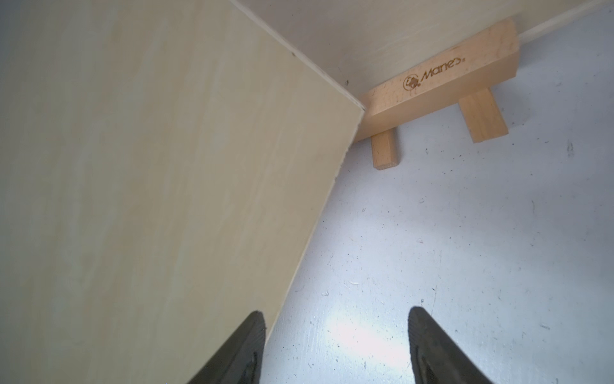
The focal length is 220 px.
which nearer pixel <310, 366> or pixel <557, 302>:
Pixel <557, 302>
Euclidean pixel <495, 90>–pixel <196, 180>:
228 mm
range to pixel <492, 293>:
156 mm
pixel <111, 154> distance from lens:
107 mm
3D dist pixel <111, 154> to pixel <310, 366>:
236 mm
pixel <535, 180> depth estimate:
152 mm
nearer the camera, pixel <495, 90> or pixel <196, 180>:
Pixel <196, 180>
